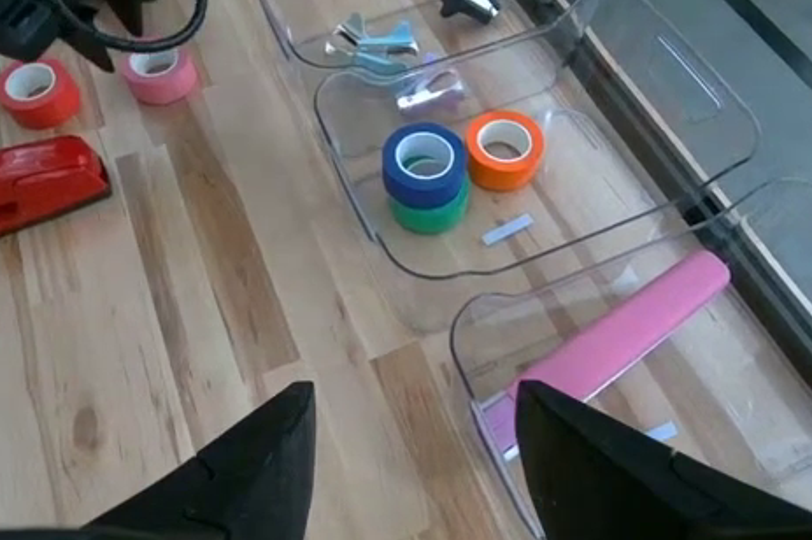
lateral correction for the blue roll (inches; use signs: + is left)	-1.2
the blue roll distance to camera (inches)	16.7
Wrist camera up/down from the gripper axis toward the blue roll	up
